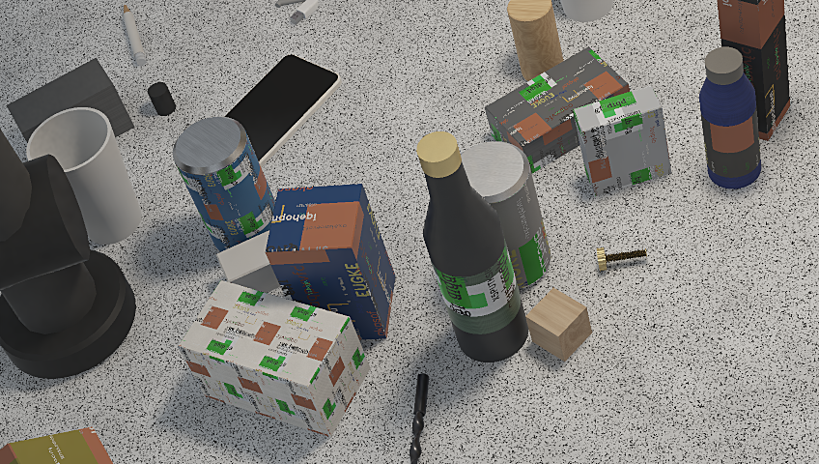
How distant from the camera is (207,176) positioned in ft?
4.56

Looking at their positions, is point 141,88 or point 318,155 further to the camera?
point 141,88

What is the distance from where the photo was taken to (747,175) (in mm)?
1396

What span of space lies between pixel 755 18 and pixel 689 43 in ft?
0.67

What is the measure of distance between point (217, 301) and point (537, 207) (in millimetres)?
273

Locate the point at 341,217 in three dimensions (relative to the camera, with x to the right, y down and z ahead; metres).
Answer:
(-0.054, -0.011, 1.314)

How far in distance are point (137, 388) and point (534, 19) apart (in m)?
0.48

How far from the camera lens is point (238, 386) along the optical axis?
133.9 cm

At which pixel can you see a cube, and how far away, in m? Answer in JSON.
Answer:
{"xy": [558, 324], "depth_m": 1.313}

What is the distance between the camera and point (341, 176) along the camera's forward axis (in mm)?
1516

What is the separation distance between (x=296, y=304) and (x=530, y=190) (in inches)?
8.28

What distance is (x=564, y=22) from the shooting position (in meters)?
1.58

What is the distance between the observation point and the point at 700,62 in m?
1.51

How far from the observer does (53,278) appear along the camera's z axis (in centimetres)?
138.0

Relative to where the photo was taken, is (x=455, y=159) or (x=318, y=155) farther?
(x=318, y=155)

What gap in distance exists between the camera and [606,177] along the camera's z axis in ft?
4.66

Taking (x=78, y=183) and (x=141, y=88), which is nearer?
(x=78, y=183)

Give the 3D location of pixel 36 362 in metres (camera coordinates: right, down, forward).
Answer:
(-0.320, 0.111, 1.414)
